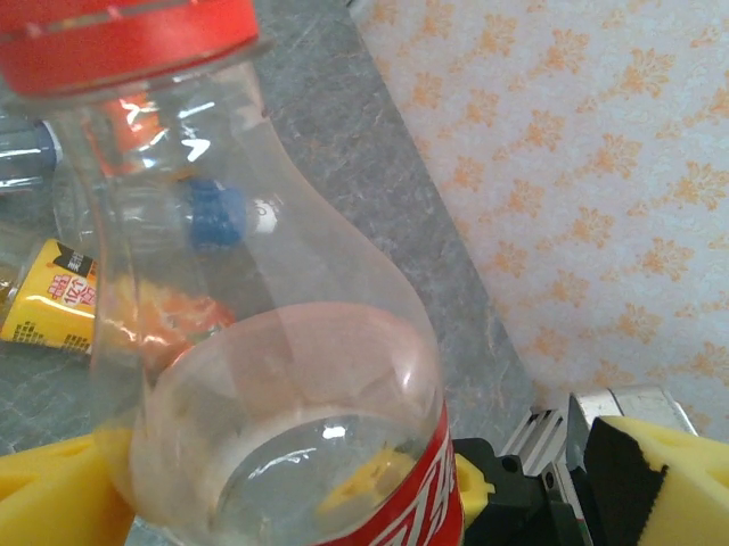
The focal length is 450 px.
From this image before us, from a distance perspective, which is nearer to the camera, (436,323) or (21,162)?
(21,162)

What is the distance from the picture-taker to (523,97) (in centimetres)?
59.0

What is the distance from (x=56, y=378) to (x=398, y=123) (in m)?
0.53

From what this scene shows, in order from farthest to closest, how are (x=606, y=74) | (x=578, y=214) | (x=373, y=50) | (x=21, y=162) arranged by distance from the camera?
(x=373, y=50), (x=578, y=214), (x=606, y=74), (x=21, y=162)

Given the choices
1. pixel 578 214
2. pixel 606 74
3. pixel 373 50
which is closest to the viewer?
pixel 606 74

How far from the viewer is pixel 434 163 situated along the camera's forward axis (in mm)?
701

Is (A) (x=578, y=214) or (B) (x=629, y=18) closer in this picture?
(B) (x=629, y=18)

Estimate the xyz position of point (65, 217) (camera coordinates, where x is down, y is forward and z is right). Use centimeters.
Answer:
(-4.0, 31.6, -20.9)

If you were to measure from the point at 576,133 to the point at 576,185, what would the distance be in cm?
6.6

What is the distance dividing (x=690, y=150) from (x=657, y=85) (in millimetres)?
81

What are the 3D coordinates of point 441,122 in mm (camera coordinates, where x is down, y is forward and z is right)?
(-229, 675, 124)

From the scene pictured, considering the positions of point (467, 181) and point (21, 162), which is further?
point (467, 181)

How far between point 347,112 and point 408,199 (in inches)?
5.45

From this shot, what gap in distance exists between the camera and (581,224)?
0.59 metres

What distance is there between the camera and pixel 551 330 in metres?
0.65

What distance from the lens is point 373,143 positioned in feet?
1.95

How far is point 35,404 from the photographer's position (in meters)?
0.27

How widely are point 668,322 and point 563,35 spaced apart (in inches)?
14.86

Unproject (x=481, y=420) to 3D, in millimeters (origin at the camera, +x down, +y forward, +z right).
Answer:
(184, 560, 153)

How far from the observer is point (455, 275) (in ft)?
2.04

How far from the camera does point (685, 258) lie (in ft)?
1.72

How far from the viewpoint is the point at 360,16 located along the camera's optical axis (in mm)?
708

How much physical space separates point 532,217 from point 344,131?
0.944ft
